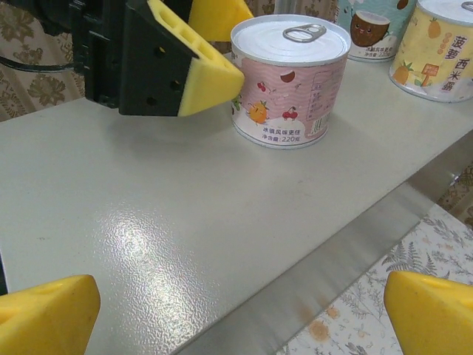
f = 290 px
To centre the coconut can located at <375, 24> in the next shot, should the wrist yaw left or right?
right
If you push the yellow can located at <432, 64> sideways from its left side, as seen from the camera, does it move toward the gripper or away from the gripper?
away from the gripper
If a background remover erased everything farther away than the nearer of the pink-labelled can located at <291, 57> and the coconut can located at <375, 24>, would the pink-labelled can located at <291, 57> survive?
yes
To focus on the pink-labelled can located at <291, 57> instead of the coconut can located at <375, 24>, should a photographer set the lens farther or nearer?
nearer
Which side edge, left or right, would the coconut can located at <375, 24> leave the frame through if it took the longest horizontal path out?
left
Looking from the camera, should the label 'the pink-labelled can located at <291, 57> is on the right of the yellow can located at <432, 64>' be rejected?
yes
